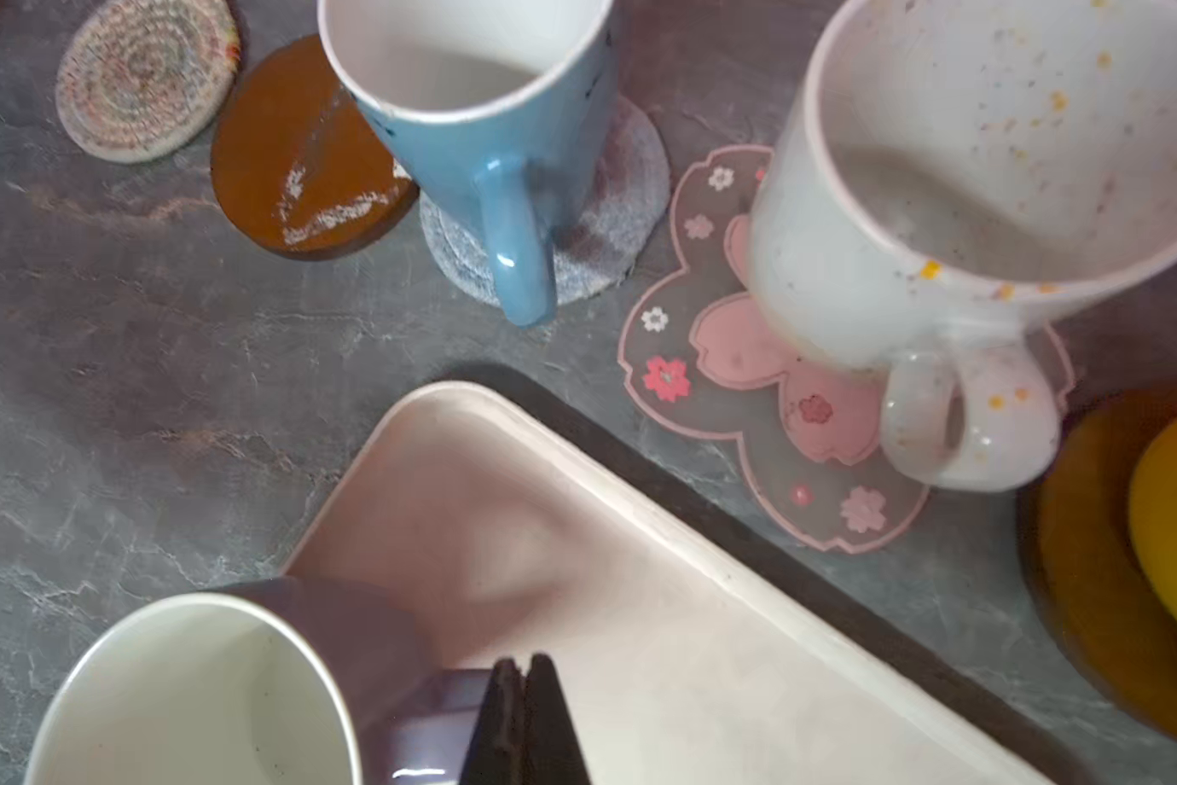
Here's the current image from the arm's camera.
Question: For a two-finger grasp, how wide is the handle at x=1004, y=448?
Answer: Roughly 4.6 cm

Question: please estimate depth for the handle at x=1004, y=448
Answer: Roughly 12.4 cm

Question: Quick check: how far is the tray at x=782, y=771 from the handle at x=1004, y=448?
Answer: Roughly 12.6 cm

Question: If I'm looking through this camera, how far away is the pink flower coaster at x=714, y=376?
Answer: Roughly 22.2 cm

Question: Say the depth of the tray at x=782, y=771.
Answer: Roughly 18.8 cm

